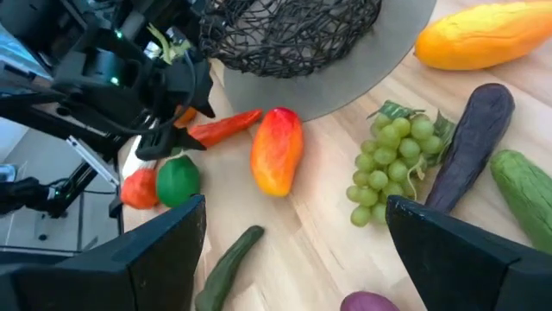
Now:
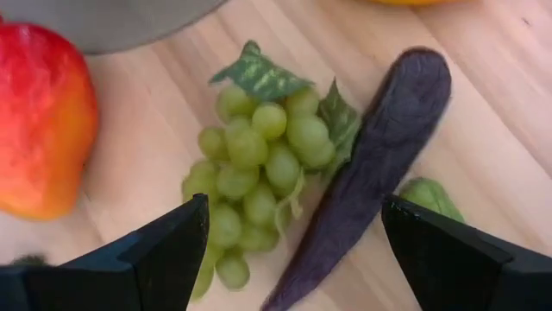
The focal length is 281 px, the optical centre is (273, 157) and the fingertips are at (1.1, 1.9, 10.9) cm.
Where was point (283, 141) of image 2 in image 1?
[409, 137]
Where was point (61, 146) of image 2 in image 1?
[291, 156]
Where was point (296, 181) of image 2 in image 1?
[419, 157]
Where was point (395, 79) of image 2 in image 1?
[472, 100]
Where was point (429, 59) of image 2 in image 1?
[493, 87]
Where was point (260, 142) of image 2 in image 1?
[396, 133]
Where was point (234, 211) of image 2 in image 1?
[383, 172]
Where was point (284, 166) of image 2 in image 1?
[410, 146]
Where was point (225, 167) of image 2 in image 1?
[377, 150]
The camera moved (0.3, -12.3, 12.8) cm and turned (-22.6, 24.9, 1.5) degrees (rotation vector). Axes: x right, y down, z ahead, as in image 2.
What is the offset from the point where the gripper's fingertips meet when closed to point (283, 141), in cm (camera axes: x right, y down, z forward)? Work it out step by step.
In image 1: (409, 137)
Lens distortion: small
With the camera's turn undone = (409, 137) rotated by (22.6, -24.9, -1.5) degrees = (281, 21)
Parallax in y = 21 - 141 = -120 px
Pixels from centre = 21 - 157 = -136 px
Depth = (focal length × move down - pixels from centre × move ahead) / parallax = (281 × (-12.3) - (-136) × 12.8) / (-120) = (-3456.3 - (-1740.8)) / (-120) = -1715.5 / (-120) = 14.3 cm
Right of the camera = (x - centre x) × depth / focal length = (283 - 273) × 14.3 / 281 = 0.5 cm
Down from the camera = (y - centre y) × depth / focal length = (141 - 157) × 14.3 / 281 = -0.8 cm
From the fingertips = (right, down, depth) - fingertips = (0.5, -0.8, 14.3) - (1.1, 1.9, 10.9) = (-0.6, -2.7, 3.4) cm
Would closing now pinch that exact spot? no
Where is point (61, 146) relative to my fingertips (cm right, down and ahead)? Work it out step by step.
In image 1: (291, 156)
Lens distortion: small
With the camera's turn undone = (291, 156) rotated by (22.6, -24.9, -1.5) degrees = (156, 33)
Parallax in y = 33 - 146 = -113 px
Pixels from centre = 33 - 157 = -124 px
Depth = (focal length × move down - pixels from centre × move ahead) / parallax = (281 × (-12.3) - (-124) × 12.8) / (-113) = (-3456.3 - (-1587.2)) / (-113) = -1869.1 / (-113) = 16.5 cm
Right of the camera ≈ -12.6 cm
Down from the camera ≈ -0.7 cm
From the fingertips = (right, down, depth) - fingertips = (-12.6, -0.7, 16.5) - (1.1, 1.9, 10.9) = (-13.7, -2.6, 5.6) cm
Would closing now pinch that exact spot? no
